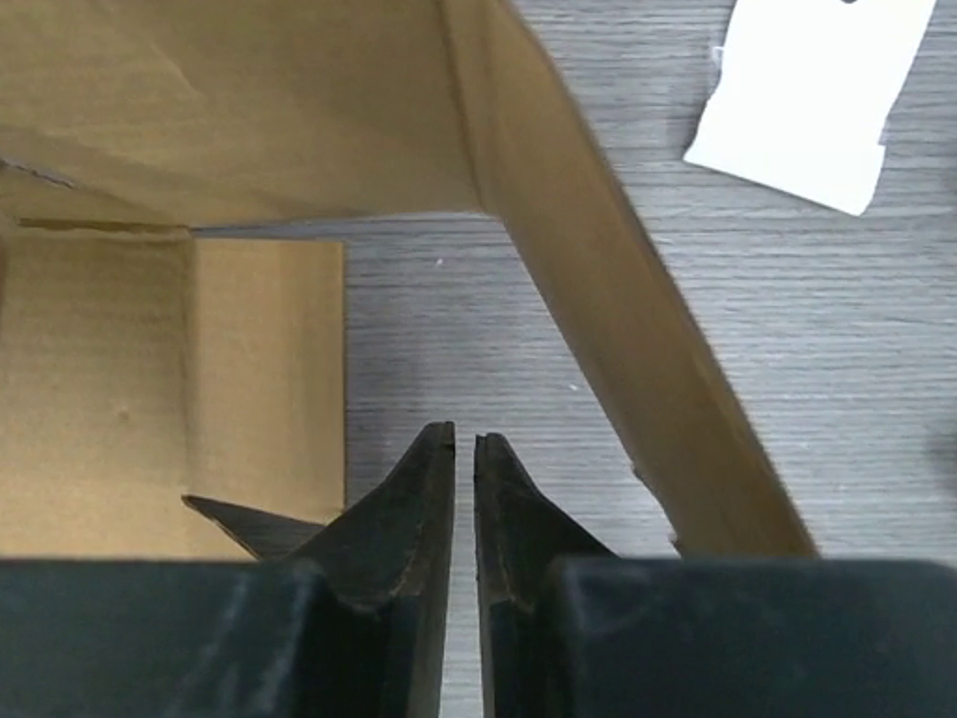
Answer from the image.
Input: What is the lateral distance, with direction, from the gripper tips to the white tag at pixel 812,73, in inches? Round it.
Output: For the white tag at pixel 812,73: 4 in to the right.
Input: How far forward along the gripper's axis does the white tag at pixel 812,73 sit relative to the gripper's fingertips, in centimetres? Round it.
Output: About 11 cm, forward only.
